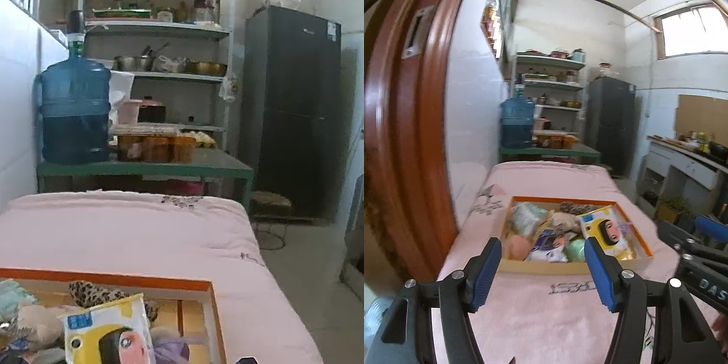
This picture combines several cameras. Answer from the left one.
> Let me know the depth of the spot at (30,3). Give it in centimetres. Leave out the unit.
127.8
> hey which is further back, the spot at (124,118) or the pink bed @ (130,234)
spot at (124,118)
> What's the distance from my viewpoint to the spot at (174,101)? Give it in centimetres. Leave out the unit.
256.7
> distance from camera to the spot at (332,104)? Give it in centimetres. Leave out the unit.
230.6
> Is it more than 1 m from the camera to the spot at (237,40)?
Yes
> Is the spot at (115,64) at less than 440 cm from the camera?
Yes
